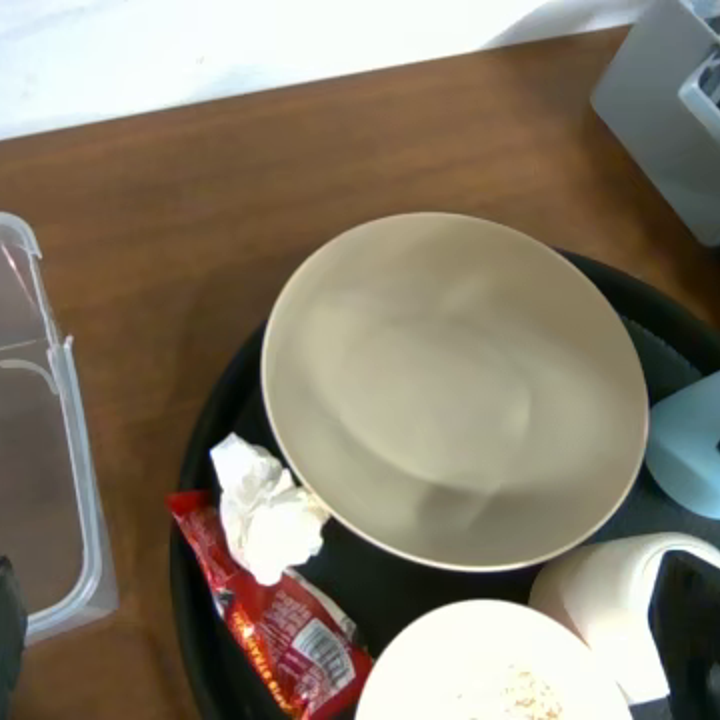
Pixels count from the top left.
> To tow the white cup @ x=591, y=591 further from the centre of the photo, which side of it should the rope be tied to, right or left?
right
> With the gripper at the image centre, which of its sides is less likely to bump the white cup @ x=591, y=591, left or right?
left
